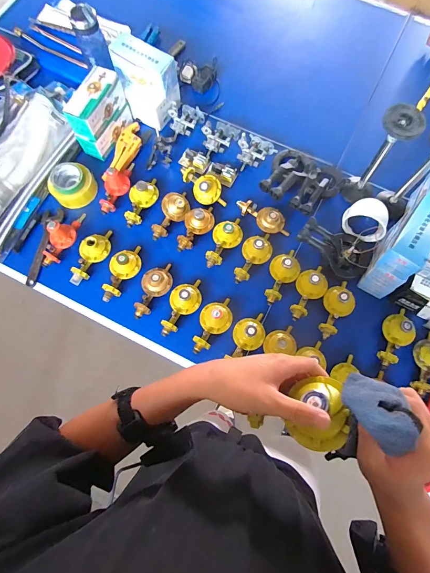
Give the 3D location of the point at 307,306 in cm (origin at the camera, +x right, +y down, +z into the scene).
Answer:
(25.8, 5.7, 84.1)

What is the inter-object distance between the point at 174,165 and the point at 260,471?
0.906 m

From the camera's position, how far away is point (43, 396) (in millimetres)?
1675

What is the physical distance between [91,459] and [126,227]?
718 millimetres

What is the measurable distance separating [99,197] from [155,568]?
971 mm

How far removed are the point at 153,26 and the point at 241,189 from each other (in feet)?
2.575

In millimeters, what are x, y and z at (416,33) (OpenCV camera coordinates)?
(768, -959, 1206)

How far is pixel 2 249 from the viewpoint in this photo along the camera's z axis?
93.9 cm

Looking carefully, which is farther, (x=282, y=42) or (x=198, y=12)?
(x=198, y=12)

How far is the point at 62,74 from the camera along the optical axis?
4.716 feet

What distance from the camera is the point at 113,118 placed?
1003 mm

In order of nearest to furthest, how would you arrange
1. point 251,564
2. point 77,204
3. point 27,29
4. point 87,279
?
point 251,564 < point 87,279 < point 77,204 < point 27,29

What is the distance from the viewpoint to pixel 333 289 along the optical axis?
846 mm

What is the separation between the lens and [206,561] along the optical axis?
237mm

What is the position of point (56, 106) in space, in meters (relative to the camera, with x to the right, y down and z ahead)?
(-0.517, -0.586, 1.070)

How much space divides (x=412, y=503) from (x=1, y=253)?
1089 mm

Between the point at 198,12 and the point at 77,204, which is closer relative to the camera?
the point at 77,204

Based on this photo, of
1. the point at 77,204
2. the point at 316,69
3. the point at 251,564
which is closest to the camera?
the point at 251,564

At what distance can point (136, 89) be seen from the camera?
39.90 inches

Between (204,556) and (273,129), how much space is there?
1.148 meters

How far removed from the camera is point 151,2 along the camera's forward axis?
137.9 centimetres

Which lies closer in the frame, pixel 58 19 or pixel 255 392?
pixel 255 392

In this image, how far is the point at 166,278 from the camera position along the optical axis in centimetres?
86.0
